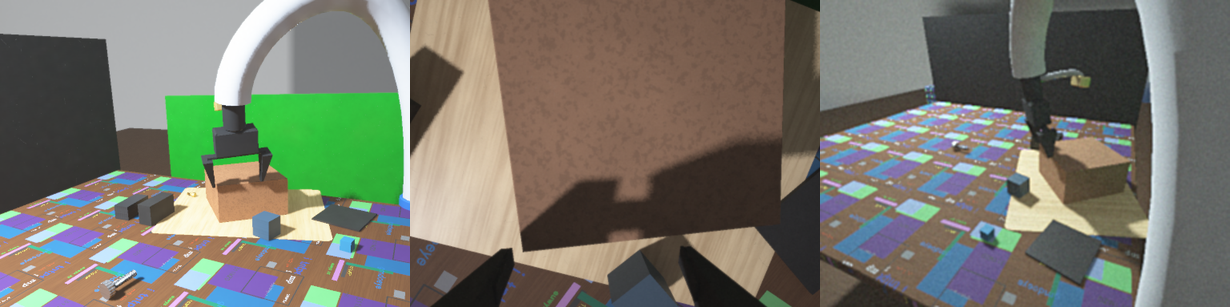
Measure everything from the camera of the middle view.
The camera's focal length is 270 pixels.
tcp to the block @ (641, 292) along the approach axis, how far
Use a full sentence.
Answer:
The approach-axis offset between the TCP and the block @ (641, 292) is 3.9 cm.
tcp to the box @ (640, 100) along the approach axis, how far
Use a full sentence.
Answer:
The approach-axis offset between the TCP and the box @ (640, 100) is 2.3 cm.
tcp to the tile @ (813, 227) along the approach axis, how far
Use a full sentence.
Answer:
The approach-axis offset between the TCP and the tile @ (813, 227) is 9.4 cm.
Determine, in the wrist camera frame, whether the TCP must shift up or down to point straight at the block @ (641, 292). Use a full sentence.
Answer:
To point right at the block @ (641, 292), the image-frame shift for the gripper is down.
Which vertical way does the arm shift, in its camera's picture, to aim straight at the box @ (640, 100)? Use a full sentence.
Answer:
In the wrist camera image, pointing straight at the box @ (640, 100) requires the gripper to move up.
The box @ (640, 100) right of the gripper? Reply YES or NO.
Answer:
YES
